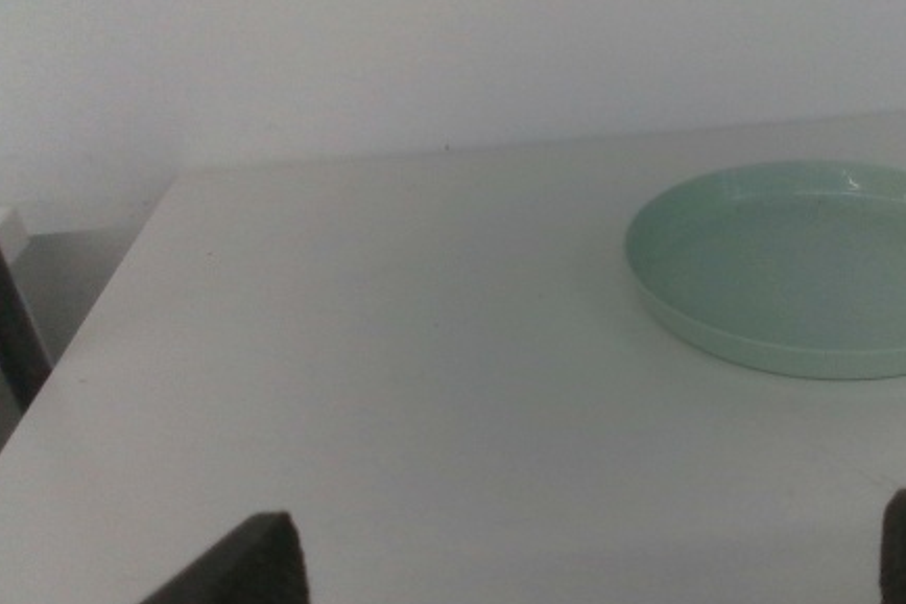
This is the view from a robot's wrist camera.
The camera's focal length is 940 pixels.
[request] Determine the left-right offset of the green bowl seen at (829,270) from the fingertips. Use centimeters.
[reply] 12.3 cm right.
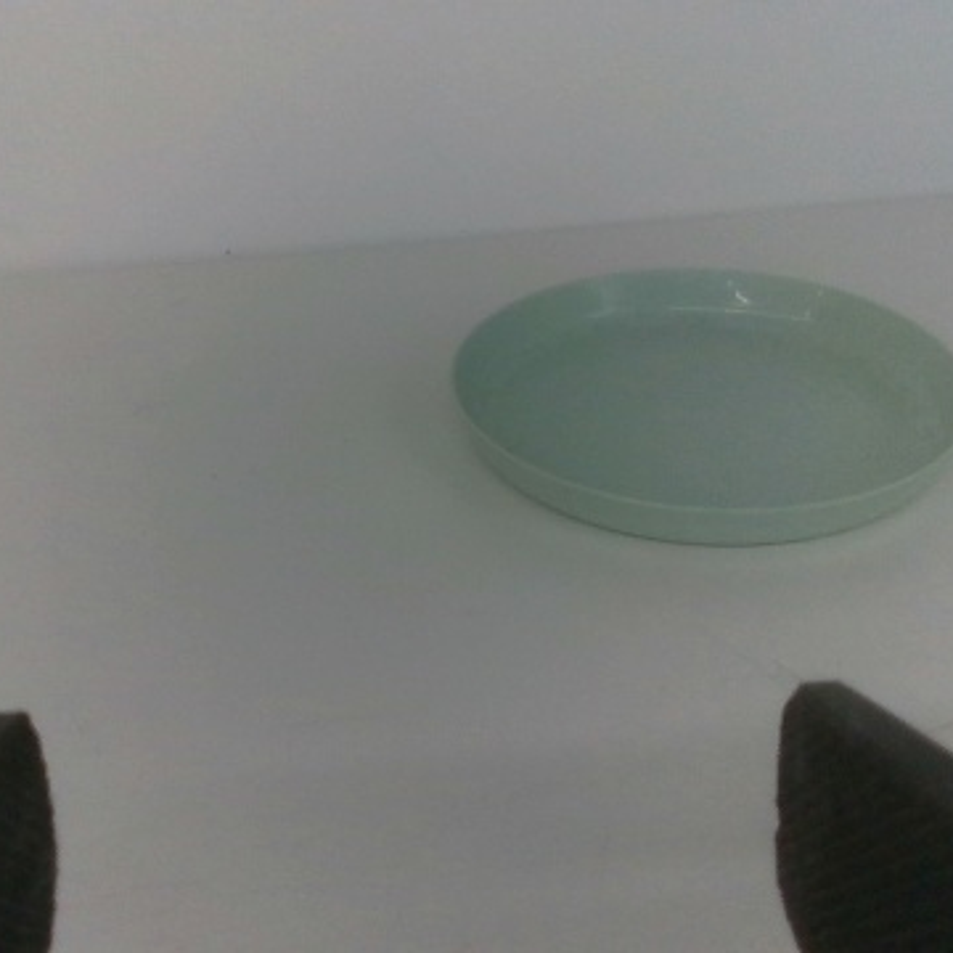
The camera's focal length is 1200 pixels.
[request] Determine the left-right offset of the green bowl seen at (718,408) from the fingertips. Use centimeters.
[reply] 12.5 cm right.
